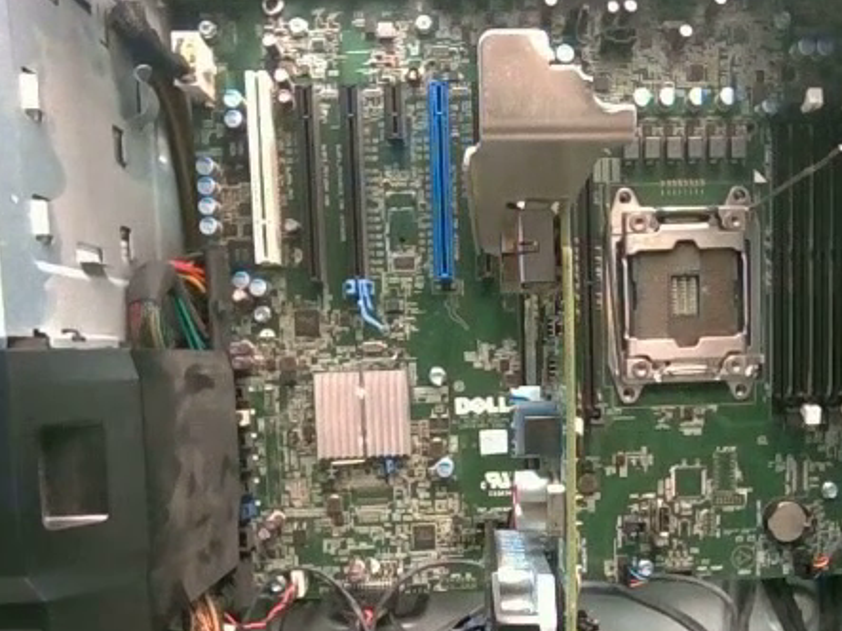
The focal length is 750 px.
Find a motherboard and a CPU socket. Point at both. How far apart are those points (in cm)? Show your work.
Motherboard: at (400, 354), depth ≈ 36.1 cm
CPU socket: at (681, 282), depth ≈ 36.1 cm
Offset in the image plane ≈ 14.0 cm
Depth offset = 36.1 - 36.1 = 0.0 cm
Straight-line distance = sqrt(offset in the image plane^2 + depth offset^2) = sqrt(14.0^2 + 0.0^2) = 14.0 cm
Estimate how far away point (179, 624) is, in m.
0.31
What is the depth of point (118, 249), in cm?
28.9
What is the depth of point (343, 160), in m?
0.35
